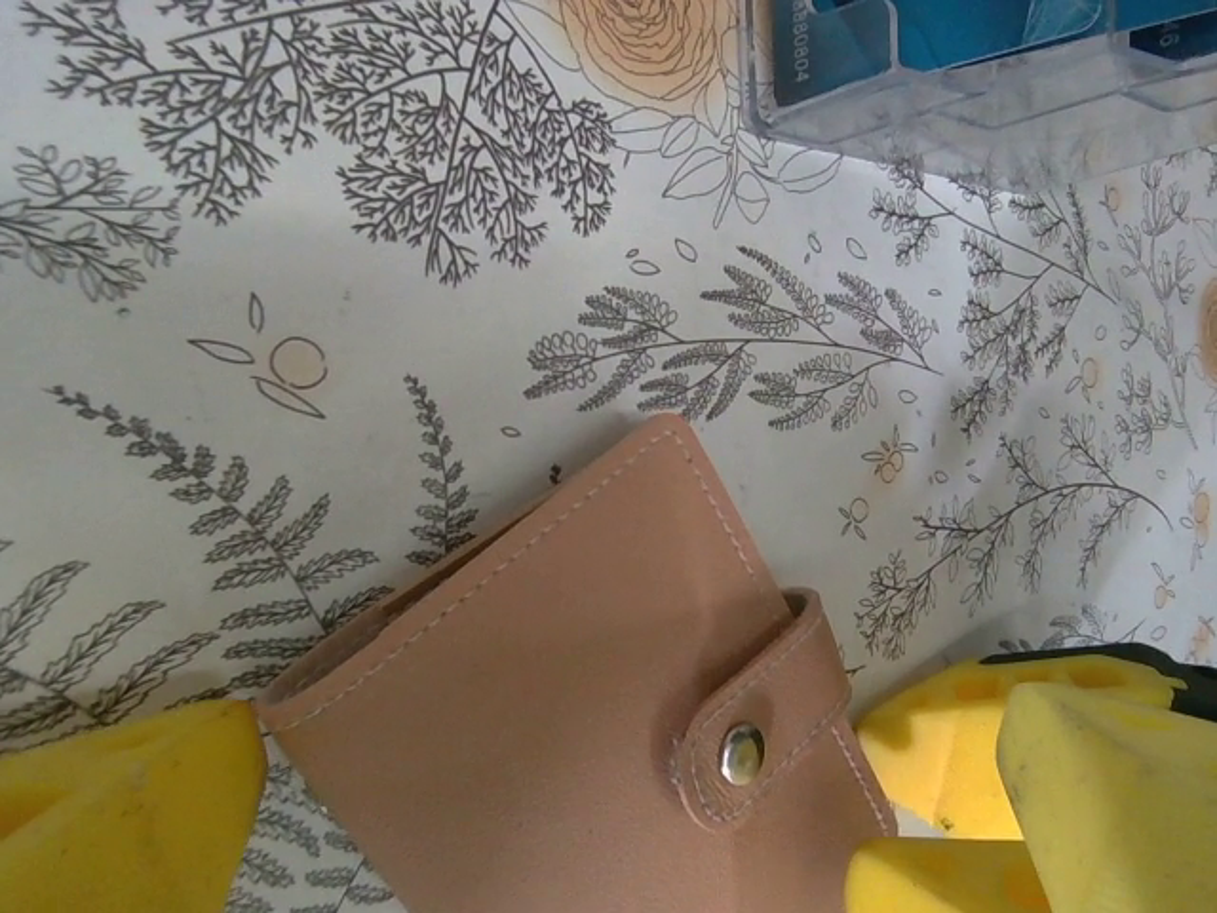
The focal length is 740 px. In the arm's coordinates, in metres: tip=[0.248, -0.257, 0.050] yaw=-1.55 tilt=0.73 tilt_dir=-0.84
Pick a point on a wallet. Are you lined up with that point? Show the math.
Wallet: pixel (590, 721)
Spot straight below the gripper: (565, 696)
Error right in the picture ≈ 0.004 m
Error up in the picture ≈ -0.004 m
Picture right, in the arm's axes = (cos(yaw), sin(yaw)) = (cos(-1.55), sin(-1.55)) = (0.021, -1.000)
Picture up, in the arm's axes = (-sin(yaw), cos(yaw)) = (1.000, 0.021)
Move = error right * picture right + error up * picture up = 0.004 * (0.021, -1.000) + (-0.004) * (1.000, 0.021) = (-0.004, -0.004) m
Target = tip + move = (0.248, -0.257) + (-0.004, -0.004) = (0.244, -0.261) m
Distance to move = sqrt((-0.004)^2 + (-0.004)^2) = 0.006 m
Lined up (within 0.02 m)? 0.006 < 0.02, so yes
